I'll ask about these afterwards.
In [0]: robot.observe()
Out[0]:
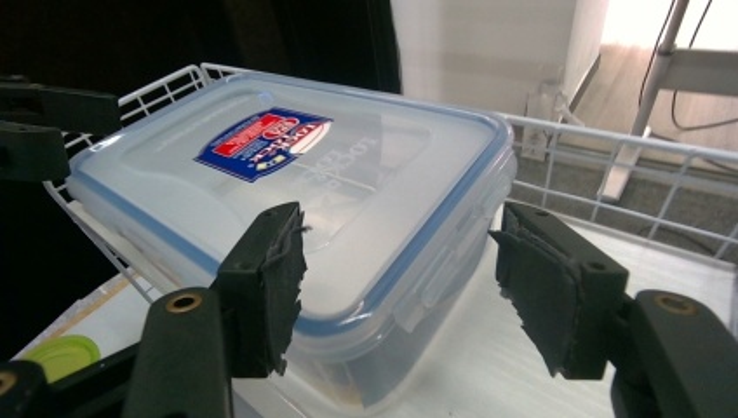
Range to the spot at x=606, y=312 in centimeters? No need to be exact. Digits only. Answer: 8
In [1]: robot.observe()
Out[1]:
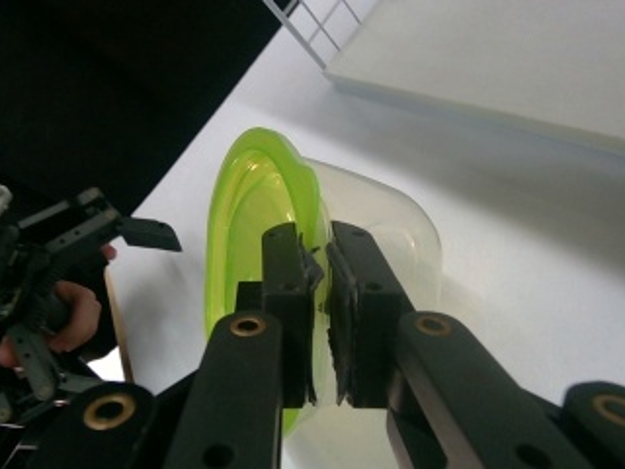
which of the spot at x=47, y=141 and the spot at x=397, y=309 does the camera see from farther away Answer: spot at x=47, y=141
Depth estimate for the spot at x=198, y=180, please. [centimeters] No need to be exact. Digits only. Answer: 38
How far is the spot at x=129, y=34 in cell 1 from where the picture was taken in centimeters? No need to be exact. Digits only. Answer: 104
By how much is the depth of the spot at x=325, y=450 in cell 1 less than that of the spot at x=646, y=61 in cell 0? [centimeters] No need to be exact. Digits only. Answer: 183
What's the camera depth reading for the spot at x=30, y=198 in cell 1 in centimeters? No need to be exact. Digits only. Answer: 103
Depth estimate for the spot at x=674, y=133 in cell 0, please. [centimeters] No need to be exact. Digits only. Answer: 155
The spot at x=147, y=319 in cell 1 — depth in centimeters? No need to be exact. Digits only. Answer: 33
